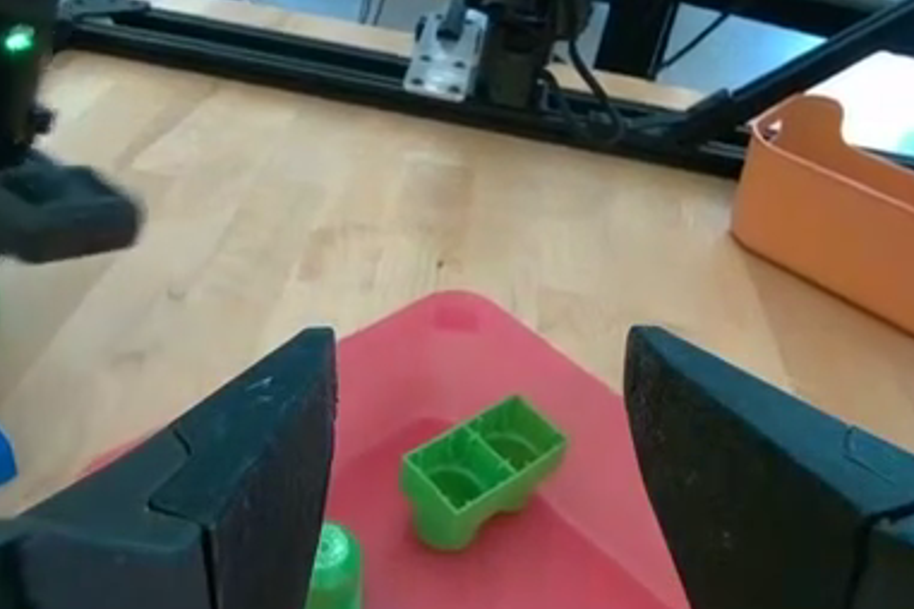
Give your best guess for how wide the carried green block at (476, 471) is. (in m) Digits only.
0.038
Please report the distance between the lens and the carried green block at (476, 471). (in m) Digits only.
0.302
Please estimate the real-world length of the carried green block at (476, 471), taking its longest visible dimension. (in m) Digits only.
0.066
